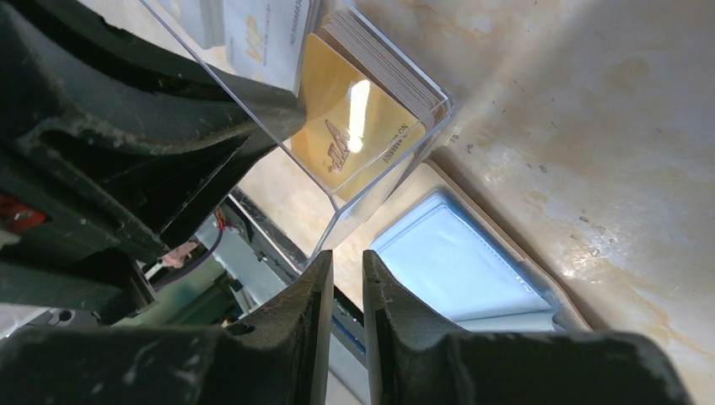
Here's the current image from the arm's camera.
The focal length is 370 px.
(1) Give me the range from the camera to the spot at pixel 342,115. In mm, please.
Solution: 141 mm
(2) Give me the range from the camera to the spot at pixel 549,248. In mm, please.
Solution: 142 mm
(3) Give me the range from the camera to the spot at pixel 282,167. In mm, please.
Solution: 288 mm
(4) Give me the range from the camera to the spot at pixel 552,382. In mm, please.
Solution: 31 mm
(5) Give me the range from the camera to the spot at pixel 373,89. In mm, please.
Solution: 125 mm
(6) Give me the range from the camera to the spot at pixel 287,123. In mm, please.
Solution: 148 mm
